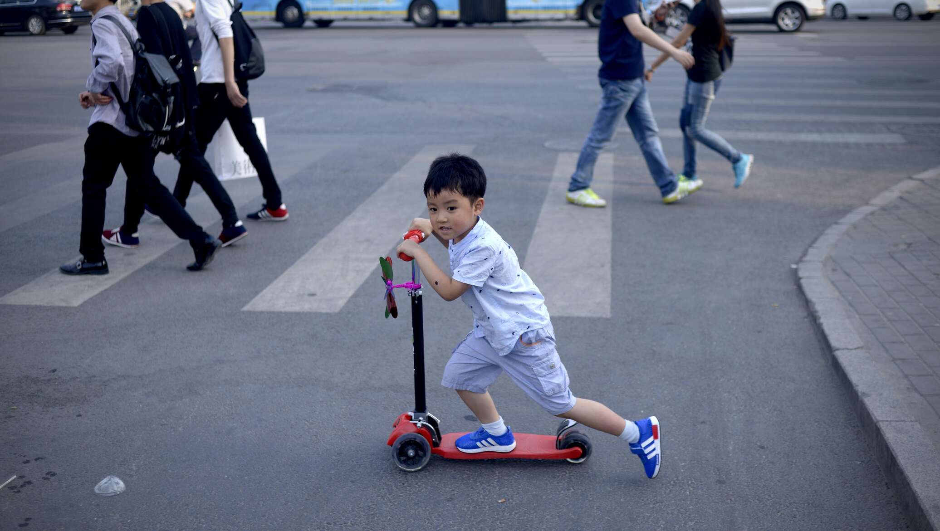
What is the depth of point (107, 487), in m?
3.389
